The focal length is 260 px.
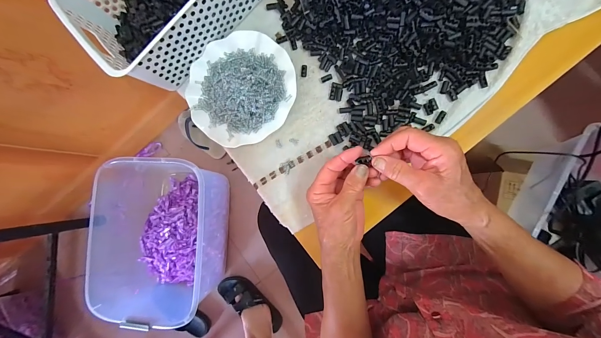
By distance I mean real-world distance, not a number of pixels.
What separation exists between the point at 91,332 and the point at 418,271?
1.288 m

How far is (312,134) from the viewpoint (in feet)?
1.381

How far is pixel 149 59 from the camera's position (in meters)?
0.369

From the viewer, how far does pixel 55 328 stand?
95.0 centimetres

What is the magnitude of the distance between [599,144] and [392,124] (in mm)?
431

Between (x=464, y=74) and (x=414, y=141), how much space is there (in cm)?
18.8

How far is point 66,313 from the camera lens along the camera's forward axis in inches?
38.58

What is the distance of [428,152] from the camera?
269 millimetres

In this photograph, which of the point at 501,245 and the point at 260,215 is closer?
the point at 501,245

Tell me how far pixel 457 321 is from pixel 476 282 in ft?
0.510

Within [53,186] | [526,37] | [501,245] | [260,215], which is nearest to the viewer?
[501,245]

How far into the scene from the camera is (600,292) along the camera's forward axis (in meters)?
0.279

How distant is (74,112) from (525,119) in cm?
141.7

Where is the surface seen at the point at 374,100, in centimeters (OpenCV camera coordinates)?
(11.6, -10.7, 40.1)

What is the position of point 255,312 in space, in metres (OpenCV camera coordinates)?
(-0.149, 0.478, 0.854)

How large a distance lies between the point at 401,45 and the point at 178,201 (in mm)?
870

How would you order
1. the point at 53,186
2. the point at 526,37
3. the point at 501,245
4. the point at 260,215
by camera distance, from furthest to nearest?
the point at 53,186 > the point at 260,215 > the point at 526,37 > the point at 501,245

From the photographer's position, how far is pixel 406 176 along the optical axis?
0.276m

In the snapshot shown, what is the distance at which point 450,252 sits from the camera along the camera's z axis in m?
0.440

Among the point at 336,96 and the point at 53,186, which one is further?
the point at 53,186

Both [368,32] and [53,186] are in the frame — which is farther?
[53,186]

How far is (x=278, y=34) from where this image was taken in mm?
440

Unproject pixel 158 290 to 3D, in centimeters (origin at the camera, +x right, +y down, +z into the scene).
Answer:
(-50.4, 43.1, 91.3)
